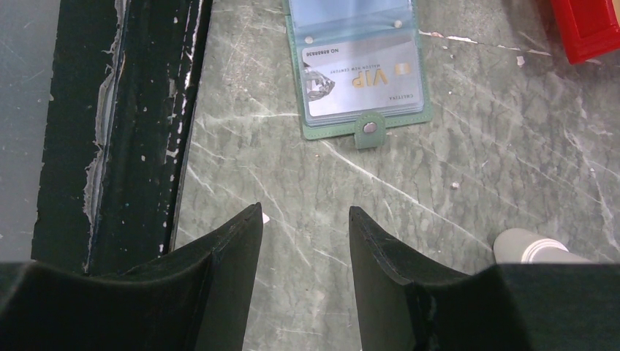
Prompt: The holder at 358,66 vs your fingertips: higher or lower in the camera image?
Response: higher

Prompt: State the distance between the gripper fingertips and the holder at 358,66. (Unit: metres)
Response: 0.146 meters

